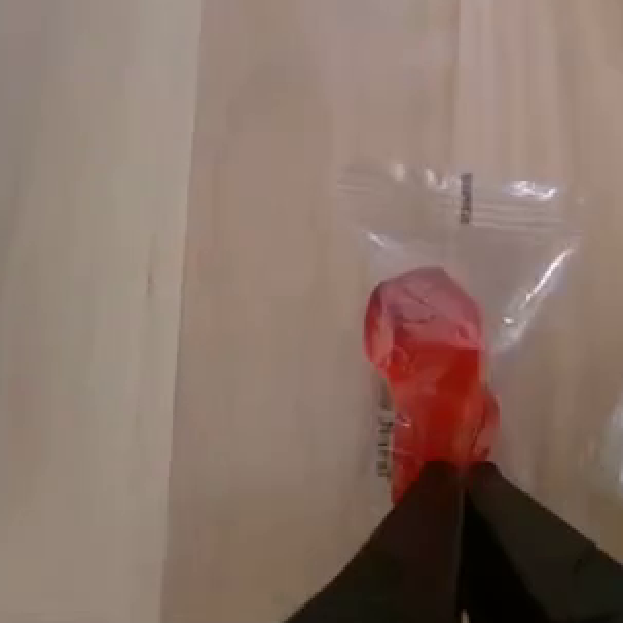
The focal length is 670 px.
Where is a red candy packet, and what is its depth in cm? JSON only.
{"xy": [469, 243], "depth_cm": 11.2}
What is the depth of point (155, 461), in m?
0.114
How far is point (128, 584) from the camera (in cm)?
11.4
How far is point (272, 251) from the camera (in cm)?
11.5
